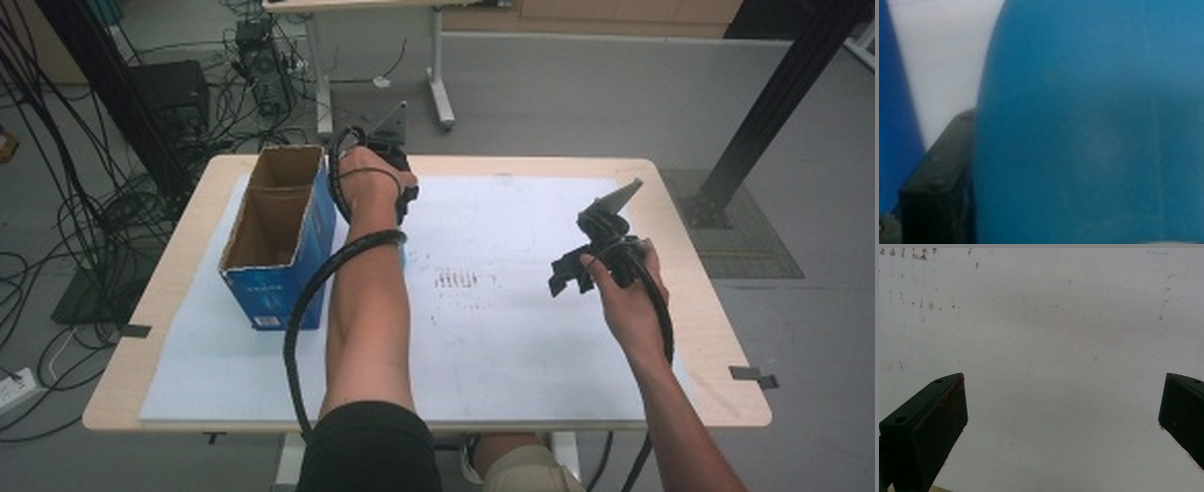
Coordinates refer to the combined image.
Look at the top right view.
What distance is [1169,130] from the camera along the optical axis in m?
0.069

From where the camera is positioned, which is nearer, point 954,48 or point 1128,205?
point 1128,205

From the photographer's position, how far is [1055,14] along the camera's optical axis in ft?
0.258

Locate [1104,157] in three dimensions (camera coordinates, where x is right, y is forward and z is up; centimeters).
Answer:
(0.9, 7.0, -0.5)

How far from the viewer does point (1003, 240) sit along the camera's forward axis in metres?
0.074

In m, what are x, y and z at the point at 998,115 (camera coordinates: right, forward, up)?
(-0.007, 0.078, 0.001)

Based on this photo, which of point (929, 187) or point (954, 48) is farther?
point (954, 48)

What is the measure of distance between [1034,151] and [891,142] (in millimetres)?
158

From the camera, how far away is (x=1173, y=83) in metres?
0.070

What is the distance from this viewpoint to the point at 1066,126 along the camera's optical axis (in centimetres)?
7.2

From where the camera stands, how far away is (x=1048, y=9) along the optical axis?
79mm

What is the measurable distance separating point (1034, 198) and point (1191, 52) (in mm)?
32

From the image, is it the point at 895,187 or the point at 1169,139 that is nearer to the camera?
the point at 1169,139

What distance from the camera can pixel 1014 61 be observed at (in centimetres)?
7.9

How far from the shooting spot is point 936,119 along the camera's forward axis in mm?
244

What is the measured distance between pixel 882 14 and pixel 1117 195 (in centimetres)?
18.4

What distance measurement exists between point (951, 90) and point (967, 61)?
1.7 centimetres
